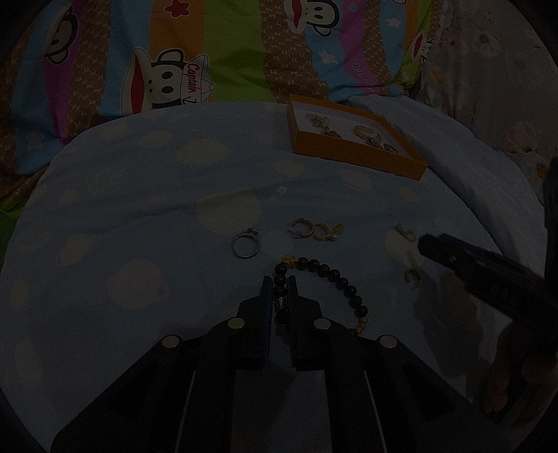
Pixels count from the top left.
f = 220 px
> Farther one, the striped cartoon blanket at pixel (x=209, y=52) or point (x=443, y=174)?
Looks like the striped cartoon blanket at pixel (x=209, y=52).
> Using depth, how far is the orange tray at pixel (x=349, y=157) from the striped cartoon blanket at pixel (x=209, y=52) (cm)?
About 40.5cm.
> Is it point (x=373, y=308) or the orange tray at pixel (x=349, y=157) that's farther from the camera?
the orange tray at pixel (x=349, y=157)
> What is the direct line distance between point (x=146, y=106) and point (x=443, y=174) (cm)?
Straight line: 61.1cm.
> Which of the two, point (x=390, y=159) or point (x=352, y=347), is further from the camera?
Point (x=390, y=159) is more distant.
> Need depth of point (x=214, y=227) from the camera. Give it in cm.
Close to 16.2cm.
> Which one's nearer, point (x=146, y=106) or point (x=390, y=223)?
point (x=390, y=223)
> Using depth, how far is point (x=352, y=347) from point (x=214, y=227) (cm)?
Best guess: 13.3cm.
